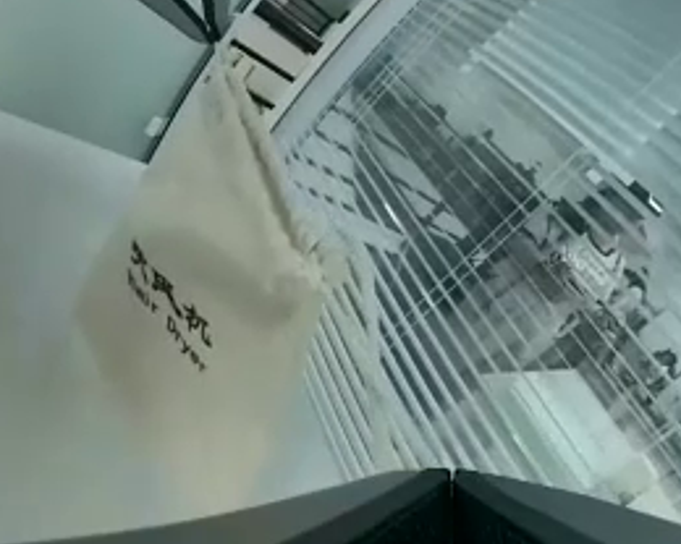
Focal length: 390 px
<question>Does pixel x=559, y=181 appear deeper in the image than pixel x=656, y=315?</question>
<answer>Yes.</answer>
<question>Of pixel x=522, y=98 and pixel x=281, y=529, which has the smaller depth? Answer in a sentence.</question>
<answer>Pixel x=281, y=529 is closest.</answer>
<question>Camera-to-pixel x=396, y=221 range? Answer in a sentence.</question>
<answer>Its depth is about 0.592 m.</answer>
